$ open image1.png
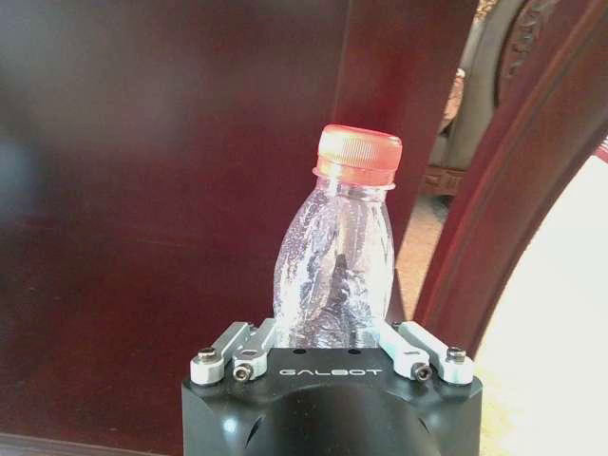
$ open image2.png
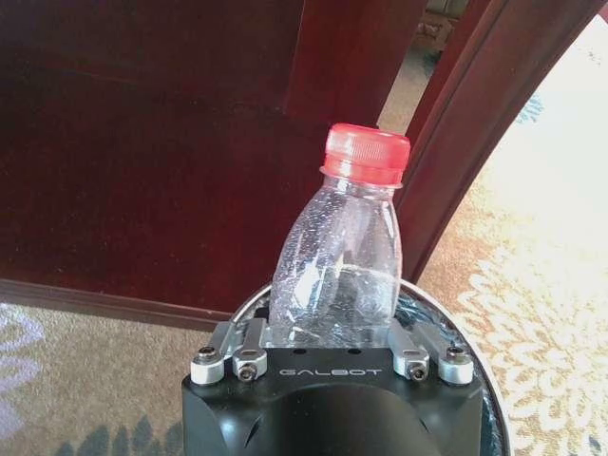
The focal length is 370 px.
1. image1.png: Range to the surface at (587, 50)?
22.0cm.
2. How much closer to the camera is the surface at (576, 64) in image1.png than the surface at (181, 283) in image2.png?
26.9cm.
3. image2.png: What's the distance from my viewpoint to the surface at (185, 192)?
58.3cm.
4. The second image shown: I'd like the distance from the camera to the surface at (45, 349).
48.0cm.
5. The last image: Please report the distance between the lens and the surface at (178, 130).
66.0cm.
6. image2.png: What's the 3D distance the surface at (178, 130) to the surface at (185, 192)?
14.6cm.
